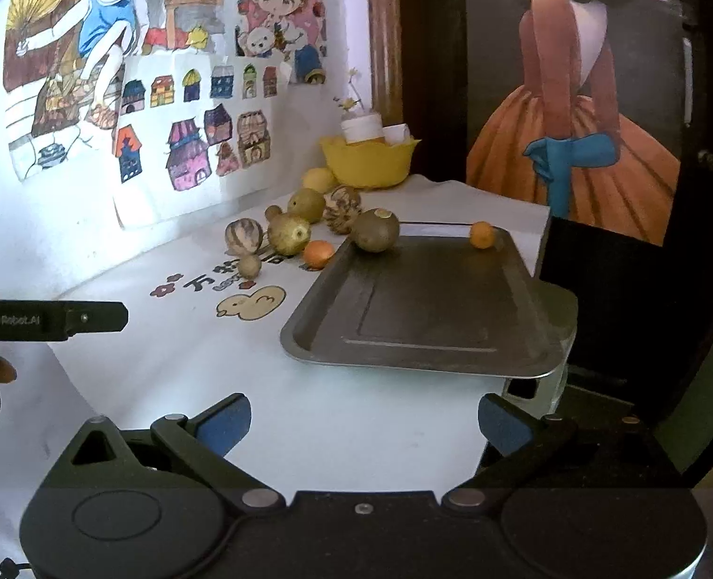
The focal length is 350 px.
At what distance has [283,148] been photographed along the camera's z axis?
2.110 ft

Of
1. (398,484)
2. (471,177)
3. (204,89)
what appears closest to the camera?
(398,484)

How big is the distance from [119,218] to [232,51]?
333 mm

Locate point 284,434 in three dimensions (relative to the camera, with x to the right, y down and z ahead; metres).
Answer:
(-0.043, 0.086, 0.194)

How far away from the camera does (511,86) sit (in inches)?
28.81

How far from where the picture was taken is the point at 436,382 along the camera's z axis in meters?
0.225

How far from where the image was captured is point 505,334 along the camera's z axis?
25.8 cm

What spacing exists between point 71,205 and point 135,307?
187mm

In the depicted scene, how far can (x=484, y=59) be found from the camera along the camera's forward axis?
731 mm

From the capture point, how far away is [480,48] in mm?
720

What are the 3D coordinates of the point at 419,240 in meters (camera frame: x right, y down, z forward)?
(0.080, -0.064, 0.446)

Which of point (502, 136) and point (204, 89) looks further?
point (502, 136)

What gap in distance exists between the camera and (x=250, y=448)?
185mm

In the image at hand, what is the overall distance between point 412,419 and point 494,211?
1.546 ft

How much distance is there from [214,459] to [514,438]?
0.083 metres

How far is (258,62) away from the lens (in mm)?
521

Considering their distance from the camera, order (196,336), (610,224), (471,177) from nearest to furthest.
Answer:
(196,336) < (610,224) < (471,177)

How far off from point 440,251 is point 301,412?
0.888ft

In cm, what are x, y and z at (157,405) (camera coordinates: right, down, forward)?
(-14.2, 8.0, 21.2)

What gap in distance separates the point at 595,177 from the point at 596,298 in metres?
0.350

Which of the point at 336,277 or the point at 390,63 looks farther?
the point at 390,63

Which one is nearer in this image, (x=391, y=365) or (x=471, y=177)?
(x=391, y=365)

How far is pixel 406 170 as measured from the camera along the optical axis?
689 millimetres
